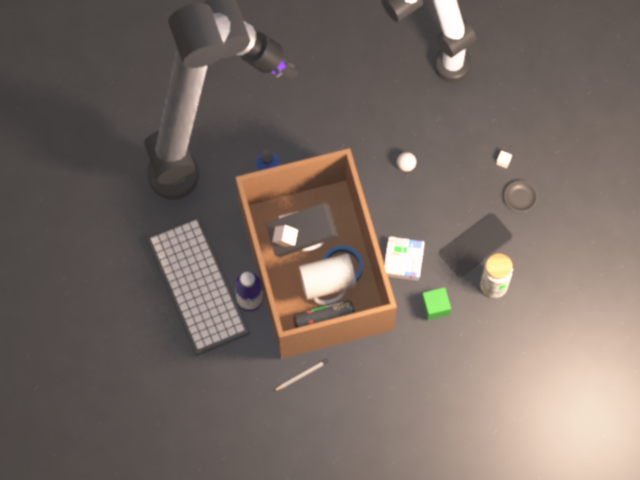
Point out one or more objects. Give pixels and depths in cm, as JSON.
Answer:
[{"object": "cube", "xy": [436, 304], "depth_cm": 437.3}]

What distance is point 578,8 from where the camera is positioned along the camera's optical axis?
466.5 cm

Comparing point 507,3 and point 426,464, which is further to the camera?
point 507,3

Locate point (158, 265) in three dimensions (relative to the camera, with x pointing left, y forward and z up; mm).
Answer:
(363, 4443, -57)

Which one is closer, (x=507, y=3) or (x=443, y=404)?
(x=443, y=404)

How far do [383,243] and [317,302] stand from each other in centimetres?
21.0

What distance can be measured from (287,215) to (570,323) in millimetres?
676

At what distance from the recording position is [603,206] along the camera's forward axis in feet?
14.77

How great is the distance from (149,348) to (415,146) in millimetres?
769

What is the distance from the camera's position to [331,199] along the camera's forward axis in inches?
177.38

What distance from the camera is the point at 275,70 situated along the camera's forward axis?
162.41 inches

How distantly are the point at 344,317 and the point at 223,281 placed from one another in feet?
1.11

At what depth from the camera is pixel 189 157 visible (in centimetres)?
438.3

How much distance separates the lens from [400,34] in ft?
15.24

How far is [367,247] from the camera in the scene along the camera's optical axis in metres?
4.42

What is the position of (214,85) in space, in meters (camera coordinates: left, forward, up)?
(0.246, 4.603, 0.360)

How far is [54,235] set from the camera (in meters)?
4.48
